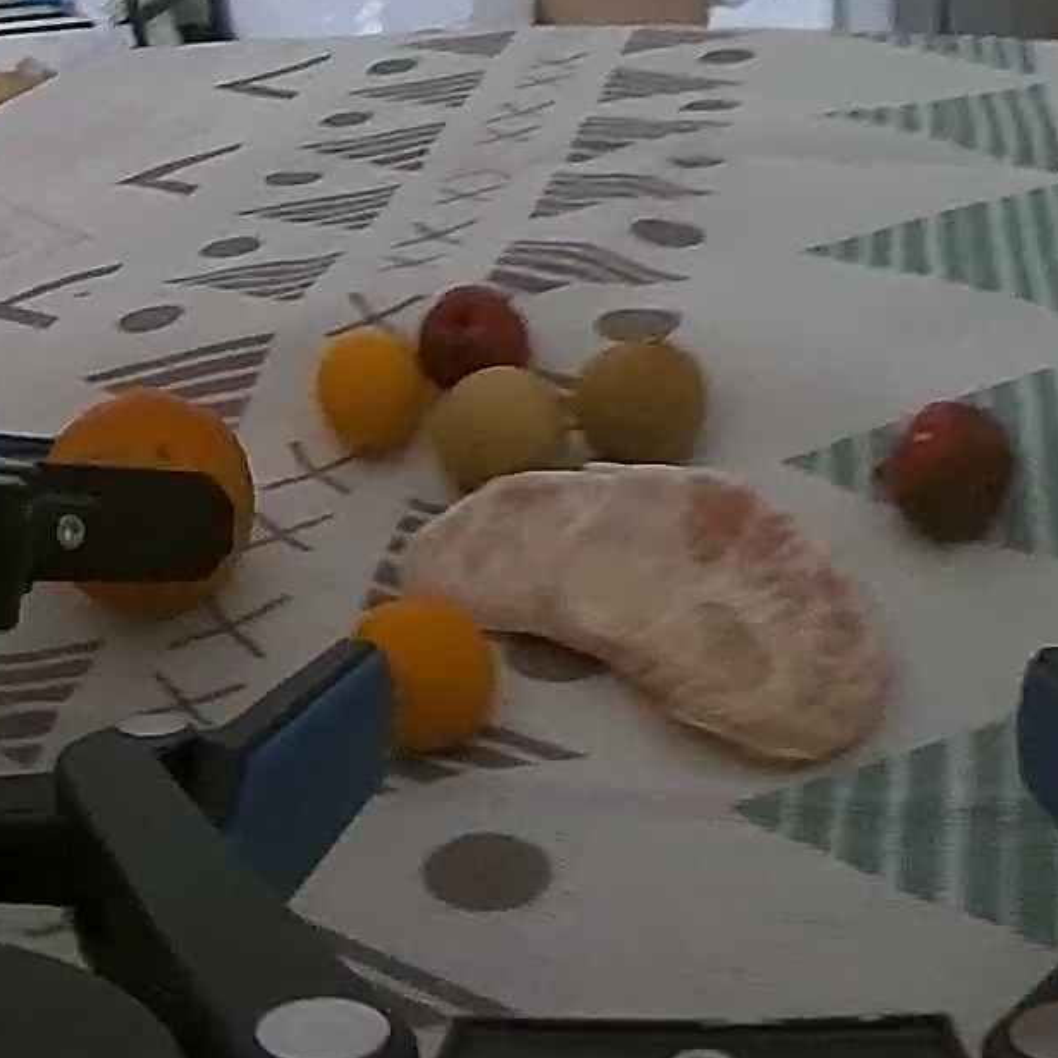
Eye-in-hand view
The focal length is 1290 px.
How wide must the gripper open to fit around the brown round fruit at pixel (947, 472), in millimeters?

Close to 22 mm.

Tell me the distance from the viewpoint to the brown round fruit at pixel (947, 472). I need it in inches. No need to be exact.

I'd estimate 9 in.

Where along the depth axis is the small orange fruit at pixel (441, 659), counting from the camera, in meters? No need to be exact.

The camera is 0.19 m from the small orange fruit at pixel (441, 659).

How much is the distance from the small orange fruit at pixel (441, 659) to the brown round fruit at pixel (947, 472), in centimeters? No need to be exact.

Somewhere around 9 cm.

